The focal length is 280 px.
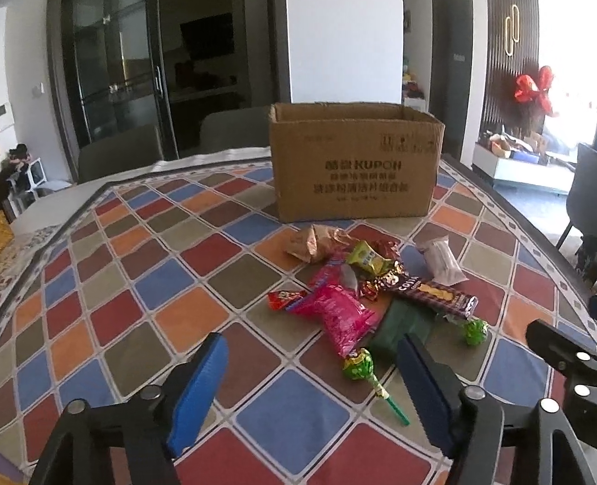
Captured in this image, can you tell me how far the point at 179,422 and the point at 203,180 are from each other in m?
0.58

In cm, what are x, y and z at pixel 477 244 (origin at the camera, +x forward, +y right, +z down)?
(34.5, 25.4, -0.1)

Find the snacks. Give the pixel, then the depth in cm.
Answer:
(360,289), 28.3 cm

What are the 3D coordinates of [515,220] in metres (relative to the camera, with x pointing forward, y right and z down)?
(0.395, 0.382, -0.047)

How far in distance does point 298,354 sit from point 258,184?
1.230 feet

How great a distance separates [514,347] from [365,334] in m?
0.16

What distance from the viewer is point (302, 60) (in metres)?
1.22

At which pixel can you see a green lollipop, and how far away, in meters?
(358, 365), 0.198 meters

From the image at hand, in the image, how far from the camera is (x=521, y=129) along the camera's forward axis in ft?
6.32

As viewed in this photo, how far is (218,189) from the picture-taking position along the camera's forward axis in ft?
1.76

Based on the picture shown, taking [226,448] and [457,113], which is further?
[457,113]

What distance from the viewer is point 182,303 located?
29.2 cm

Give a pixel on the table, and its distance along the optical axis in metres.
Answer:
[139, 300], 0.299 metres

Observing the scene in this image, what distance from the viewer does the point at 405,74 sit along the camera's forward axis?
10.560ft

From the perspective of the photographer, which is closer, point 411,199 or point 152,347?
point 152,347

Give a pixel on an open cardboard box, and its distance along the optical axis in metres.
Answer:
(352,162), 0.351 metres

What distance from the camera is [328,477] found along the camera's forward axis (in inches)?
5.66

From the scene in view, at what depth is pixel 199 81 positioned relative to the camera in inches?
118.57

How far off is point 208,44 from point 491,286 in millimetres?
3785

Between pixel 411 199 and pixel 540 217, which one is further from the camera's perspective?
pixel 540 217

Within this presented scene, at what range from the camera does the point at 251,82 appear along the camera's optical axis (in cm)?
147.9
